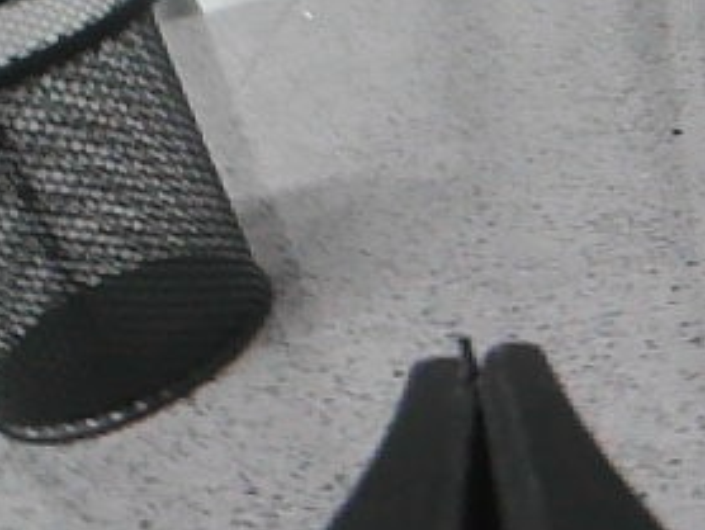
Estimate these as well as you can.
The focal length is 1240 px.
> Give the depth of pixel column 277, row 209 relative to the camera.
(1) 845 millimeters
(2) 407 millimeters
(2) 407 millimeters
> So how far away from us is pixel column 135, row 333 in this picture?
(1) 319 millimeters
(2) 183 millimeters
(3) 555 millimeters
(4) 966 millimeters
(1) 319 millimeters
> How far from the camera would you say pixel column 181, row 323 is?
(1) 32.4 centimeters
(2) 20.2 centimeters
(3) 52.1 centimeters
(1) 32.4 centimeters
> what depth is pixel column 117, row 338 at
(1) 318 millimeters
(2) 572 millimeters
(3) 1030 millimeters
(1) 318 millimeters
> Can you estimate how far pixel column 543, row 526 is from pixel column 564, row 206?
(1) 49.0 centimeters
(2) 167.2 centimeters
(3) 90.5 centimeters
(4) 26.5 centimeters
(4) 26.5 centimeters
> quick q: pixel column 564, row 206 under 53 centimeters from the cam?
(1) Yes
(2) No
(1) Yes
